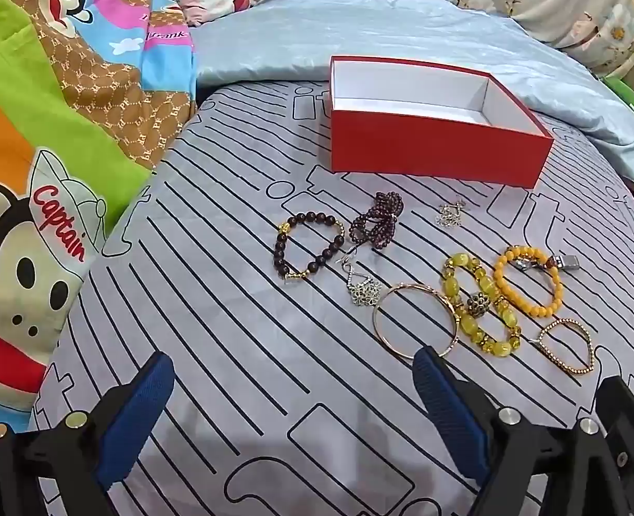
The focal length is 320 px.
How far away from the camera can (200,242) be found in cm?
24.9

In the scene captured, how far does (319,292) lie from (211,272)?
8.2 cm

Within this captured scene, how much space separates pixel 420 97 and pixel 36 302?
504 millimetres

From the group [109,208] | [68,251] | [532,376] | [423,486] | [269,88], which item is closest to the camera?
[423,486]

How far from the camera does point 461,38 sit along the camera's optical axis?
594 millimetres

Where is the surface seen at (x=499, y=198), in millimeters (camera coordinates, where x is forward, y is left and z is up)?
(279, -183, 59)

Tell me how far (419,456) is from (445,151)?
0.251 meters

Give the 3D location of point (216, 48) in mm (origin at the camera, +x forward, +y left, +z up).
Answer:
(502, 186, 407)

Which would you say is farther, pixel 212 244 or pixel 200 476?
pixel 212 244

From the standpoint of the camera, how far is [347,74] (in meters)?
0.382

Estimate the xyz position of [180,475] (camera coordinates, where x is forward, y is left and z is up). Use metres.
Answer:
(0.142, 0.077, -0.127)

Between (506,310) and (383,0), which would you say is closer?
(506,310)

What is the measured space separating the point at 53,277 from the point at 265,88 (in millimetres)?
390

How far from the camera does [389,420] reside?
167 millimetres

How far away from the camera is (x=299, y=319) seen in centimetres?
21.0

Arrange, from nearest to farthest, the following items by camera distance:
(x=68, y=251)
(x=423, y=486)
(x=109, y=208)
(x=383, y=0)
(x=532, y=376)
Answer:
1. (x=423, y=486)
2. (x=532, y=376)
3. (x=68, y=251)
4. (x=109, y=208)
5. (x=383, y=0)

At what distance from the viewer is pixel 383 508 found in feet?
0.436

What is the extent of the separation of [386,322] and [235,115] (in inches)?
13.00

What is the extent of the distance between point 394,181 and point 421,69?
0.210m

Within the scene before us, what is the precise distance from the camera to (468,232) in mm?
253

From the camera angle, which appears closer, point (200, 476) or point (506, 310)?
point (200, 476)

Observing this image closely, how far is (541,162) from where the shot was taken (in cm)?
26.2

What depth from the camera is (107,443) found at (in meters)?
0.057
